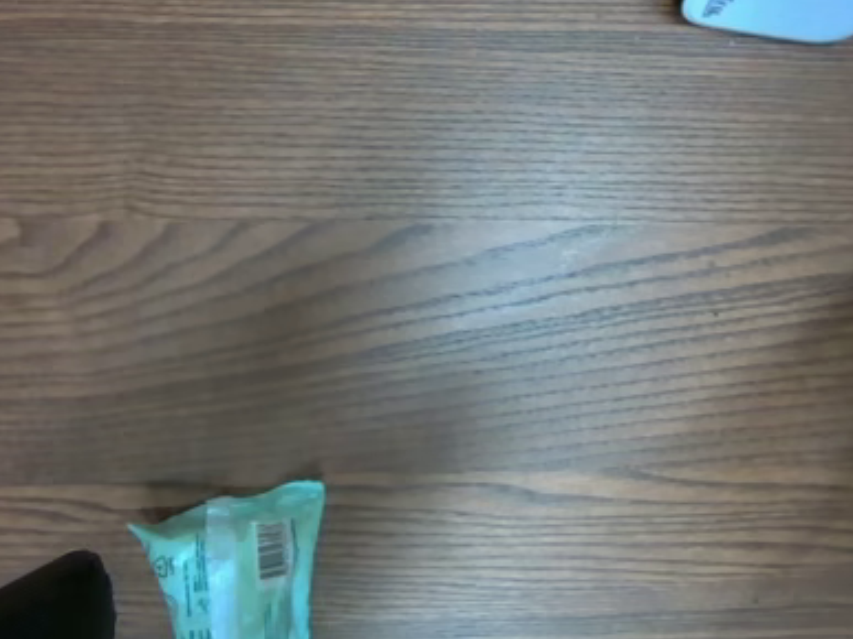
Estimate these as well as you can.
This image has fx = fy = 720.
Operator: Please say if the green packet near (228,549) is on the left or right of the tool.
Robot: left
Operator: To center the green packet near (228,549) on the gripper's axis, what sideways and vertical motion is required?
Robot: left: 0.108 m / down: 0.144 m
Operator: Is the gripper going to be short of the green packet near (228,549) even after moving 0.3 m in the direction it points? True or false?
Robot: false
